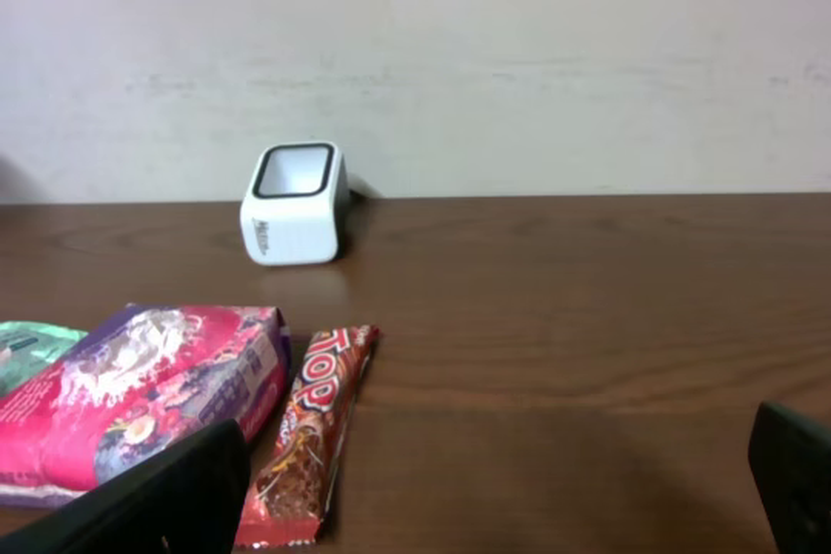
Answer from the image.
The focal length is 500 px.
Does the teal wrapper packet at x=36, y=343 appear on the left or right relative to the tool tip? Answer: left
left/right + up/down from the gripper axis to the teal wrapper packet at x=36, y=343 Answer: 303 millimetres left, then 108 millimetres down
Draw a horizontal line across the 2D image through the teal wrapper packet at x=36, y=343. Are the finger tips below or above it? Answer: below
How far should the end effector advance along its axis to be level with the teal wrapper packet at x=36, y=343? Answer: 208 millimetres
